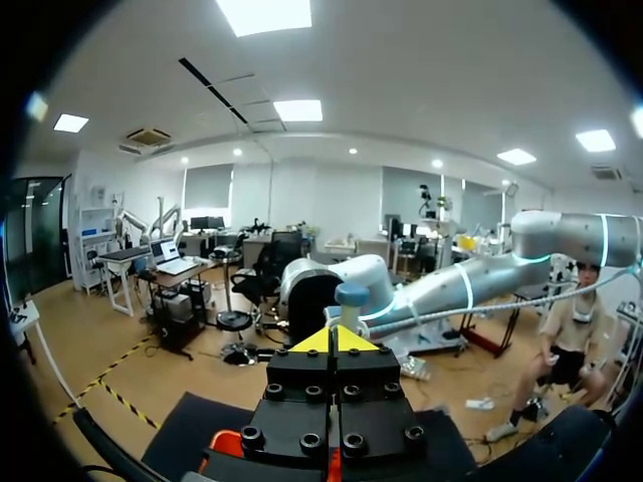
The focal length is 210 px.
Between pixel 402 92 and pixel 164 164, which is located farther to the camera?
pixel 164 164

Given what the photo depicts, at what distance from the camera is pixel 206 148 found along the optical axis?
3.195 metres

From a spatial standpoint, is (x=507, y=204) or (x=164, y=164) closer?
(x=164, y=164)

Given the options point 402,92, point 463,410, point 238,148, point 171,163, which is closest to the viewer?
point 463,410

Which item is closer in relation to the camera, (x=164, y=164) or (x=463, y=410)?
(x=463, y=410)

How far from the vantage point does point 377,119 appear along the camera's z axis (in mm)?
2554

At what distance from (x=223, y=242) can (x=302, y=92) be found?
3.738 metres

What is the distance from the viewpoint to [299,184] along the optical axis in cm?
477.2

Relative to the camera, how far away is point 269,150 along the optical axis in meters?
3.794

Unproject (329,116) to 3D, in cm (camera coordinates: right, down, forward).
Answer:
(-4.4, -188.8, 257.4)

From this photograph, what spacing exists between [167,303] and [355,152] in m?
3.995

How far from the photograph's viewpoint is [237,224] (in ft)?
15.995

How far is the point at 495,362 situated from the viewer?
4.609 ft

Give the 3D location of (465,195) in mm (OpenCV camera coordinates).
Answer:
(3624, -1521, 4844)

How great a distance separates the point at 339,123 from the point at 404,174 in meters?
2.664

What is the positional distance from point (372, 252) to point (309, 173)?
2.362 meters

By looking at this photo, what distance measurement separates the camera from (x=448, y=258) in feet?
6.429

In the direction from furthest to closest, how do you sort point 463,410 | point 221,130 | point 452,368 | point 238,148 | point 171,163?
point 171,163 → point 238,148 → point 221,130 → point 452,368 → point 463,410

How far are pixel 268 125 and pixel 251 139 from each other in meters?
0.477

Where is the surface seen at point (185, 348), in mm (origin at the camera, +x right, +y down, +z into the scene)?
(-1377, 918, 1498)

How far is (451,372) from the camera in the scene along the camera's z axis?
1.419m

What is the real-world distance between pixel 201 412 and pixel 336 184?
4.911 m

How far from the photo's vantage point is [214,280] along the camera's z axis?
3330 millimetres
